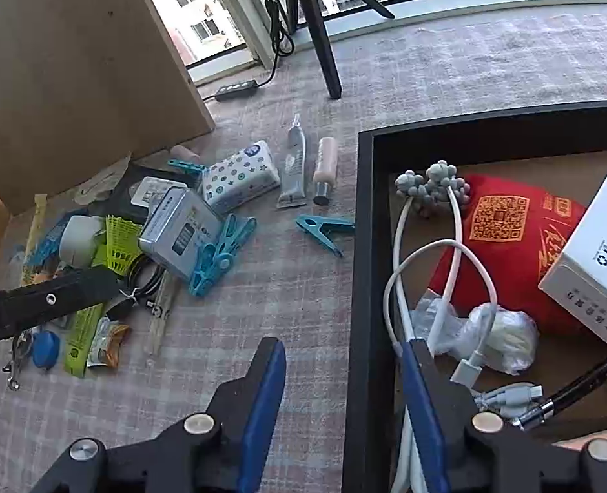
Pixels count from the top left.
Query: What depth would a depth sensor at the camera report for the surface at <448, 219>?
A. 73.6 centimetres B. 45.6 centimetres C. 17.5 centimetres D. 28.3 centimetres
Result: D
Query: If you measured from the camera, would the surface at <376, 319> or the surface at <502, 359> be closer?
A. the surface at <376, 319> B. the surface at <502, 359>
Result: B
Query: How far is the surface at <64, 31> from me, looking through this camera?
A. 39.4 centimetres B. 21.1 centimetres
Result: A
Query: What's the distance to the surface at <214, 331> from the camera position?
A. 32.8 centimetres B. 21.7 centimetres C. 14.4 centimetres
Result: A
